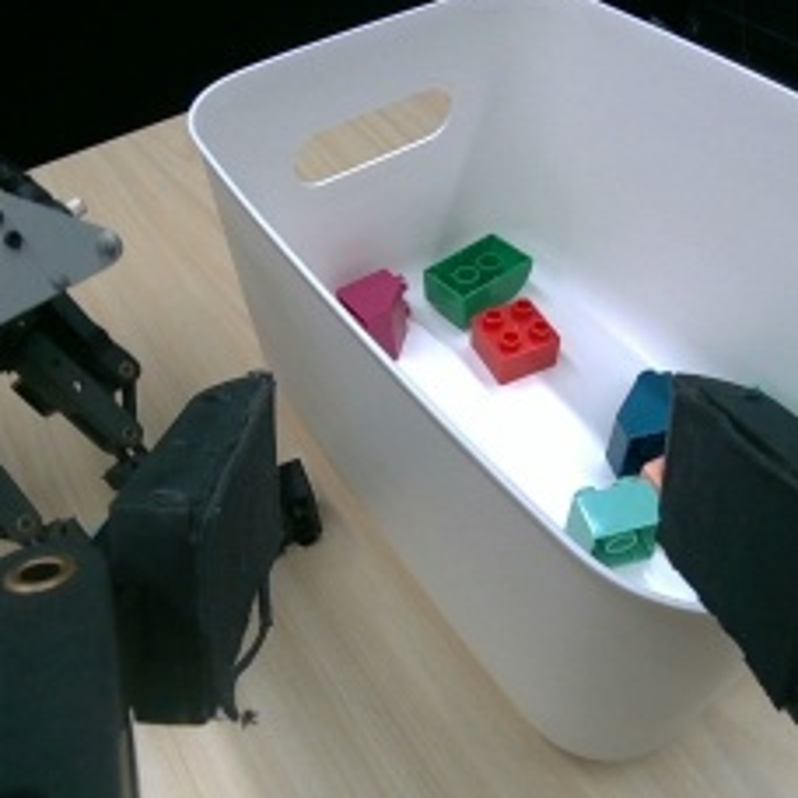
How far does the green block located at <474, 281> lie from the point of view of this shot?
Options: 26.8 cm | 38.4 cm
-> 38.4 cm
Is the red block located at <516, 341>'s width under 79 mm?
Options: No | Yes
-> Yes
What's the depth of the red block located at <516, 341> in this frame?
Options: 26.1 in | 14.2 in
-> 14.2 in
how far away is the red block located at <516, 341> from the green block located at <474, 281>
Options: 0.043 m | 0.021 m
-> 0.043 m
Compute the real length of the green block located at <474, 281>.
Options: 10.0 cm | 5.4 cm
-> 5.4 cm
